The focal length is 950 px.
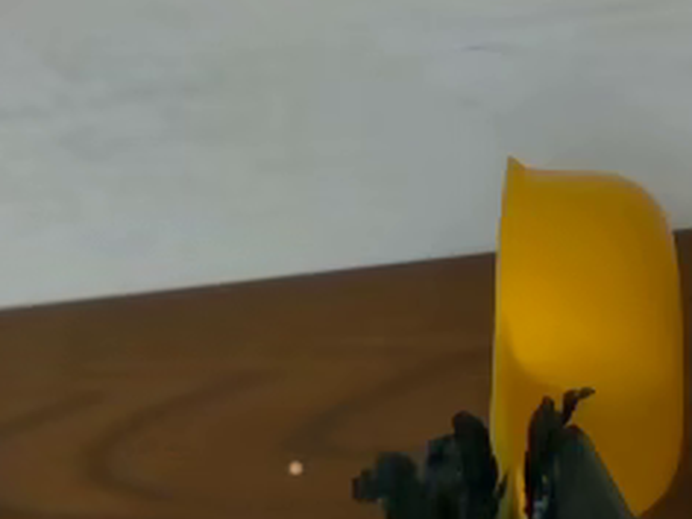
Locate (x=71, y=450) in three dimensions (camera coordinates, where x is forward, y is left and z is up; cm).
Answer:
(52.3, 13.7, -9.6)

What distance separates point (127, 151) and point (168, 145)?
0.070 ft

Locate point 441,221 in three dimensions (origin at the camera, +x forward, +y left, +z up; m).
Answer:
(0.525, -0.054, 0.021)

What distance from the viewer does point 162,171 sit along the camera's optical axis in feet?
1.66

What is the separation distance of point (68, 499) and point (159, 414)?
0.06m

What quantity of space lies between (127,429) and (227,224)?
4.61 inches

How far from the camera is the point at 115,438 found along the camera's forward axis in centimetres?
52.0

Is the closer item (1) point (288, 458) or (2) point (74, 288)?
(1) point (288, 458)

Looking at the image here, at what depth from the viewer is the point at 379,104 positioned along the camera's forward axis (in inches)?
18.33

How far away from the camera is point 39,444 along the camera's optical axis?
1.736 ft

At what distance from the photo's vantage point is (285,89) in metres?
0.46

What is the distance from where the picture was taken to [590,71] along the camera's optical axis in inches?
17.48

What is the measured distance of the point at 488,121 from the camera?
47.1 cm

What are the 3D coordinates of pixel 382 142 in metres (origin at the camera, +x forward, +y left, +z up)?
(0.485, -0.020, 0.060)

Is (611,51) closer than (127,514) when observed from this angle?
Yes

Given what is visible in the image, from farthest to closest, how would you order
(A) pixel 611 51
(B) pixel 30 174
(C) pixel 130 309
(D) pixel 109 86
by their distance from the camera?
(C) pixel 130 309 > (B) pixel 30 174 > (D) pixel 109 86 > (A) pixel 611 51

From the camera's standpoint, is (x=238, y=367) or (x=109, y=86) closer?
(x=109, y=86)

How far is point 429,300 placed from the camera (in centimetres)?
52.9

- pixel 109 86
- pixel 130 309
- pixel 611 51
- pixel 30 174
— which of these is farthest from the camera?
pixel 130 309

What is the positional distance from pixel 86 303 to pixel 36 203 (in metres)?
0.08

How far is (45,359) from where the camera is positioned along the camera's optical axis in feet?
1.86

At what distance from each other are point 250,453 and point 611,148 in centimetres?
23.8

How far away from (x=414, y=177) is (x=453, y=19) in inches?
3.94
